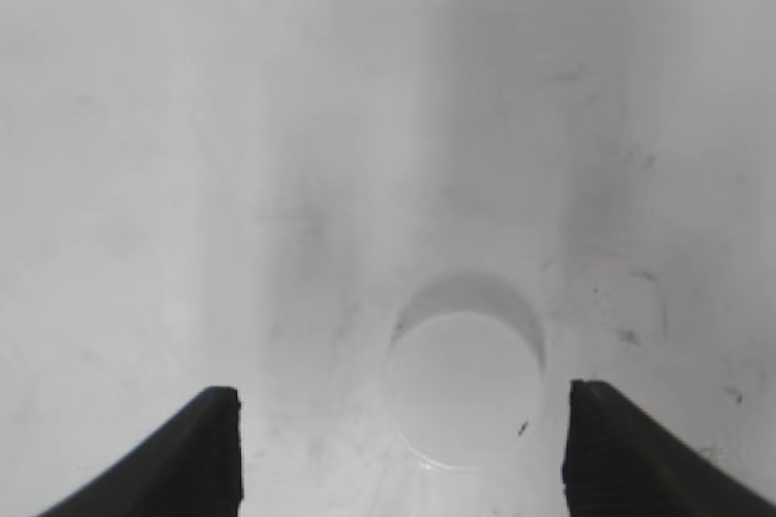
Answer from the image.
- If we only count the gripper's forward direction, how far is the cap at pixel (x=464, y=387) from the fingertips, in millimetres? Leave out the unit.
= 38
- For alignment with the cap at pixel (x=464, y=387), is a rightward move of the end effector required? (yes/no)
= yes
